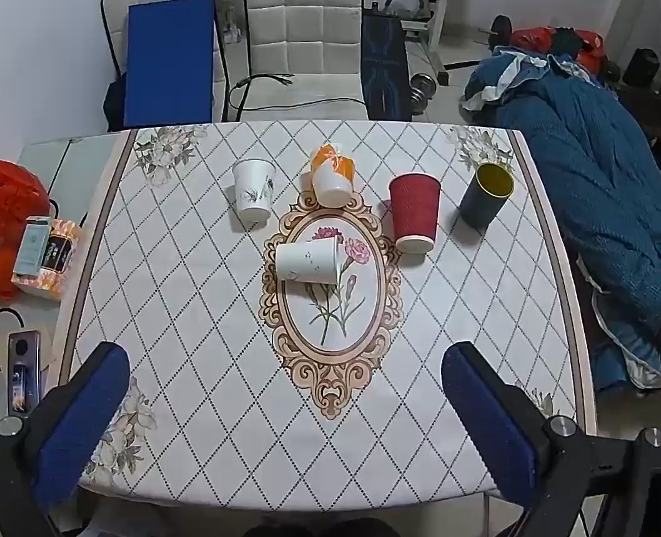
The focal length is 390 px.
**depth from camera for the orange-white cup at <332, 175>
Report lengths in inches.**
24.0 in

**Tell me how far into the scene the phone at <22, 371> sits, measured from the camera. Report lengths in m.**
0.476 m

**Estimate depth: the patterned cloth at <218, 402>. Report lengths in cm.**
51.0 cm

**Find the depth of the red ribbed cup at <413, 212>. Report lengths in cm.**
58.8 cm

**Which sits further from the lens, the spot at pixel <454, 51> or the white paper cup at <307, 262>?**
the spot at pixel <454, 51>

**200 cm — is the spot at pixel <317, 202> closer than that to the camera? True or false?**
true

